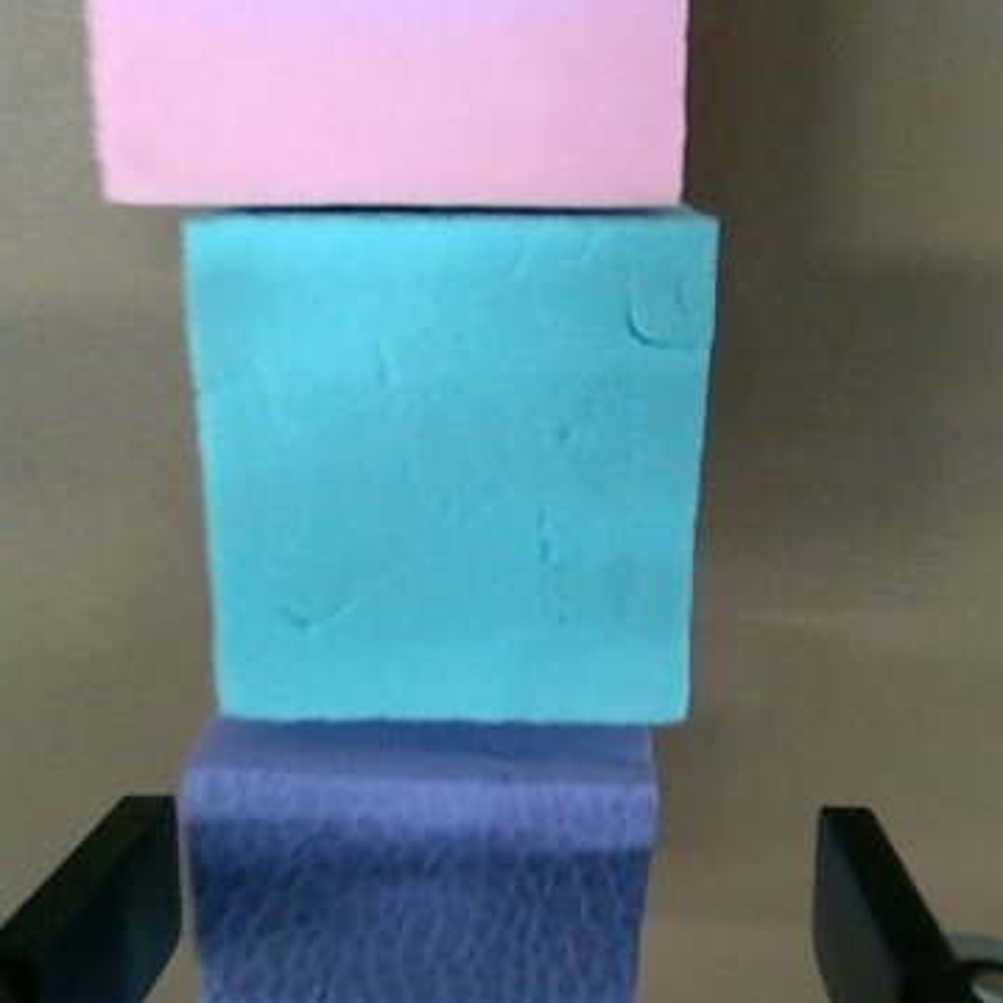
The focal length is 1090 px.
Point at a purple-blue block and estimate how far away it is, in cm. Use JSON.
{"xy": [420, 892], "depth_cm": 13.9}
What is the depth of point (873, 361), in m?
0.182
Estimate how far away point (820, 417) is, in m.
0.185
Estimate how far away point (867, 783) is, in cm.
20.4
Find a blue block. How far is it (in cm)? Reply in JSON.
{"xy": [456, 403], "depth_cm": 12.3}
